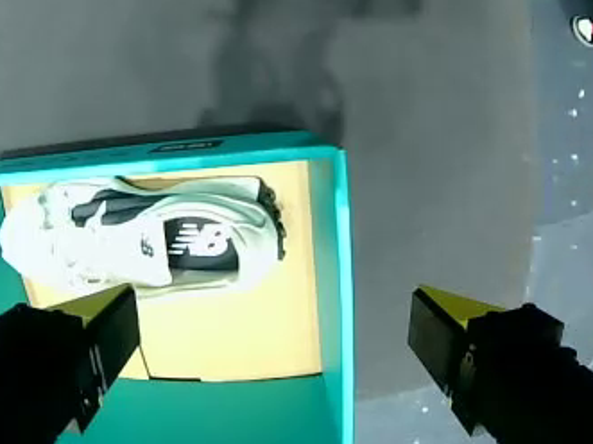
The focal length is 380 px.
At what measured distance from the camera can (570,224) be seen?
1.287 meters

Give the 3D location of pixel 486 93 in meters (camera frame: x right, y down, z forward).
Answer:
(0.213, -0.135, 0.367)

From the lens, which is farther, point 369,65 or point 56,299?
point 56,299

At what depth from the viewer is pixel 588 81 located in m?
1.119

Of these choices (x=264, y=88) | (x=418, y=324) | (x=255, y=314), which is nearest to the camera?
(x=418, y=324)

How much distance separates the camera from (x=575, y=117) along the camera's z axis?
115.4 cm

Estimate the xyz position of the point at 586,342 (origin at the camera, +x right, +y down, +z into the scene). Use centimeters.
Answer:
(154.4, 73.8, 153.4)

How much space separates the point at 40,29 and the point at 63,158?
0.526ft

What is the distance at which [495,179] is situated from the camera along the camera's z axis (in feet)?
1.306

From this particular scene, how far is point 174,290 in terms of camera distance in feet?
0.981

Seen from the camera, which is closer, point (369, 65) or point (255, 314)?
point (369, 65)

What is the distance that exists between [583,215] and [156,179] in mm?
1649

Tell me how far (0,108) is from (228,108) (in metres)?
0.273

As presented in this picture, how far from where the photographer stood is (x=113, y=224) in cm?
27.8

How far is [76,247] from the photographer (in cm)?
28.4

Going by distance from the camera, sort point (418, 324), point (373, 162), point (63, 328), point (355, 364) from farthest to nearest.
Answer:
point (355, 364), point (373, 162), point (418, 324), point (63, 328)

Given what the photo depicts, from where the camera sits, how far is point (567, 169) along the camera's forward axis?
3.974 feet

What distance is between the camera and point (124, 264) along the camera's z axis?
0.944ft

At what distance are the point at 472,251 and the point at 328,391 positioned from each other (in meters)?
0.229

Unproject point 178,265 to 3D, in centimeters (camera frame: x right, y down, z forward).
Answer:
(-10.6, 4.2, 33.2)

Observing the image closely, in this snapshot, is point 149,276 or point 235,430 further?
point 235,430

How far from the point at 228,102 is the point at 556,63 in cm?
135.5

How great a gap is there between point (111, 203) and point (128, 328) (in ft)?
0.728
